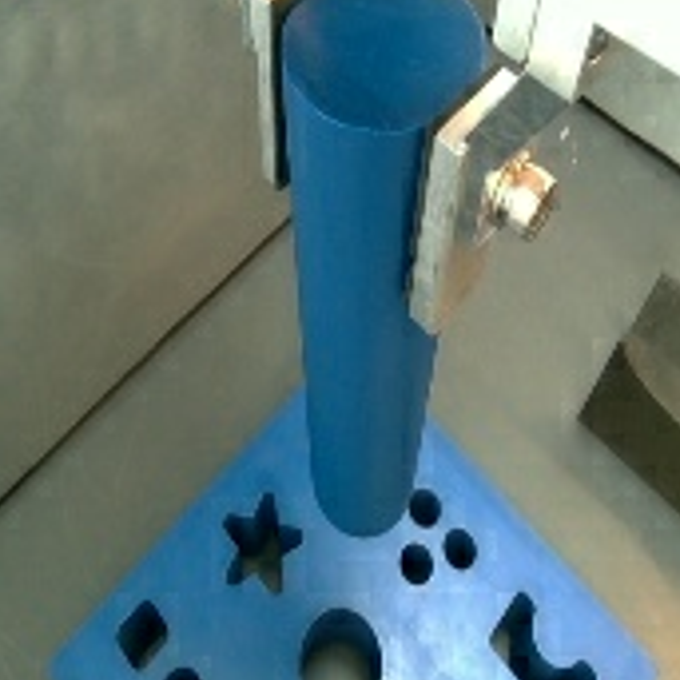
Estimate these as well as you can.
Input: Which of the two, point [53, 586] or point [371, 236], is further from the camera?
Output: Point [53, 586] is farther.
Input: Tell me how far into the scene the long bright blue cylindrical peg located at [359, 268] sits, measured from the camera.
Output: Approximately 0.134 m.
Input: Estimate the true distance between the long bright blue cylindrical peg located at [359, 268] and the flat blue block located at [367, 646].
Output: It's about 0.260 m.
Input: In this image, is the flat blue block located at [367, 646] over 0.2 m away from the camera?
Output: yes
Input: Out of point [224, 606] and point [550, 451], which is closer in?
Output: Point [224, 606], I think.
